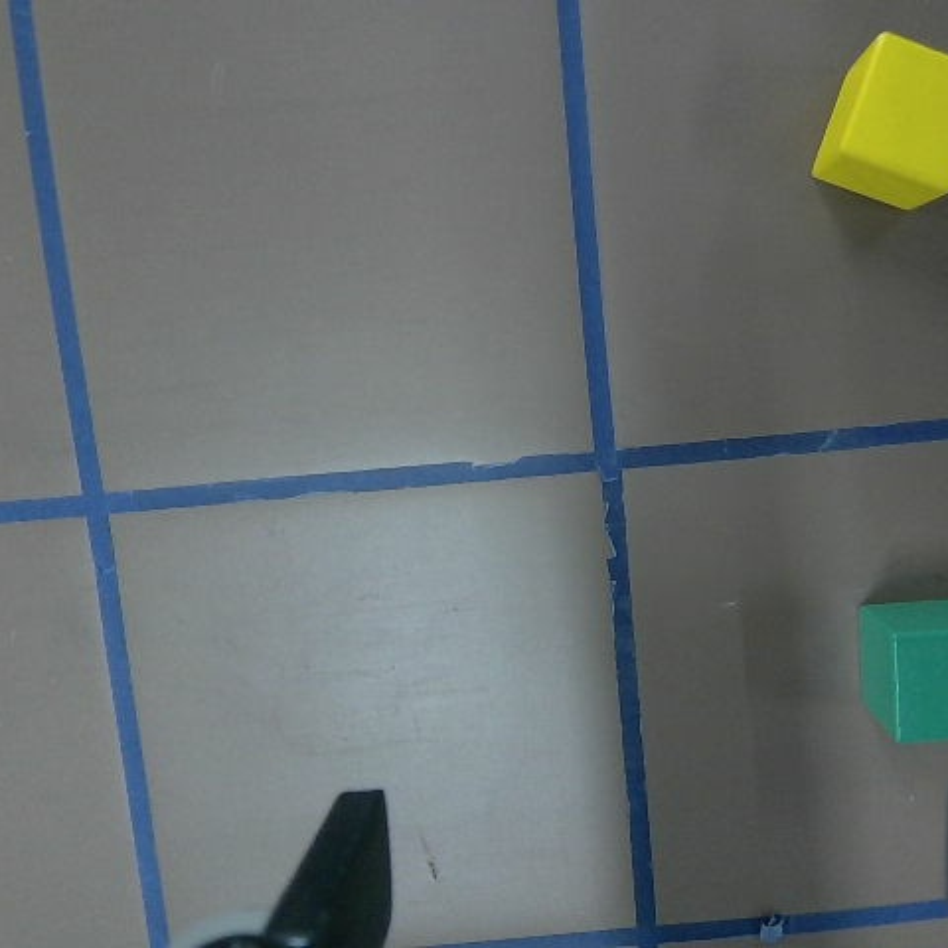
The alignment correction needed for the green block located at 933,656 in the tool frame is 5 inches to the right and 2 inches down.
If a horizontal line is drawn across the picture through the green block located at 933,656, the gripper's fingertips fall below it.
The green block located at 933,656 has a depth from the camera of 15 inches.
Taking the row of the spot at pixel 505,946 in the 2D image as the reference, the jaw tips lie above it.
